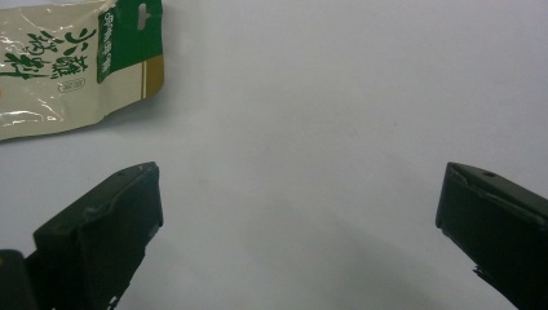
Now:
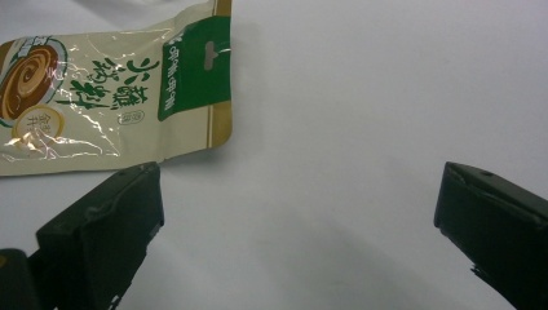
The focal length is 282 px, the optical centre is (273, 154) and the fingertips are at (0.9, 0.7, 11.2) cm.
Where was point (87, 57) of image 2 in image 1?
[21, 30]
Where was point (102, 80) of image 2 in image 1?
[40, 52]
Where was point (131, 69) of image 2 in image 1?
[70, 40]
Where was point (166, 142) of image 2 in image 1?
[104, 101]
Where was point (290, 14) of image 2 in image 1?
out of view
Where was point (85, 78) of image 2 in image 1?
[21, 50]
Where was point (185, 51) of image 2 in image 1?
[118, 14]
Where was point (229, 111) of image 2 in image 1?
[161, 64]
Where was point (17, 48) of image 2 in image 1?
out of view
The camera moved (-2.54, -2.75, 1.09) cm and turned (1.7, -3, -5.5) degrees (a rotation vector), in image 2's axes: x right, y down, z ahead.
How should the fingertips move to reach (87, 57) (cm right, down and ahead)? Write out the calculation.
In image 1: (21, 30)
Lens distortion: small
With the camera's turn undone = (21, 30) rotated by (-1.7, 3, 5.5) degrees = (61, 23)
Shift in y = 23 - 57 = -34 px
Pixels from centre = 23 - 154 = -131 px
Depth = (focal length × move down - pixels from centre × move ahead) / shift = (282 × (-2.75) - (-131) × 1.09) / (-34) = (-775.5 - (-142.79)) / (-34) = -632.71 / (-34) = 18.6 cm
Right of the camera ≈ -12.4 cm
Down from the camera ≈ -6.5 cm
From the fingertips = (right, down, depth) - fingertips = (-12.4, -6.5, 18.6) - (0.9, 0.7, 11.2) = (-13.3, -7.2, 7.4) cm
Between the fingers? no
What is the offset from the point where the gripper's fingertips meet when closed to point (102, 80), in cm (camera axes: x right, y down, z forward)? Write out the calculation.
In image 1: (40, 52)
Lens distortion: small
With the camera's turn undone = (40, 52) rotated by (-1.7, 3, 5.5) degrees = (76, 45)
Shift in y = 45 - 80 = -35 px
Pixels from centre = 45 - 154 = -109 px
Depth = (focal length × move down - pixels from centre × move ahead) / shift = (282 × (-2.75) - (-109) × 1.09) / (-35) = (-775.5 - (-118.81)) / (-35) = -656.69 / (-35) = 18.8 cm
Right of the camera = (x - centre x) × depth / focal length = (102 - 273) × 18.8 / 282 = -11.4 cm
Down from the camera = (y - centre y) × depth / focal length = (80 - 154) × 18.8 / 282 = -4.9 cm
From the fingertips = (right, down, depth) - fingertips = (-11.4, -4.9, 18.8) - (0.9, 0.7, 11.2) = (-12.3, -5.6, 7.6) cm
Between the fingers? no
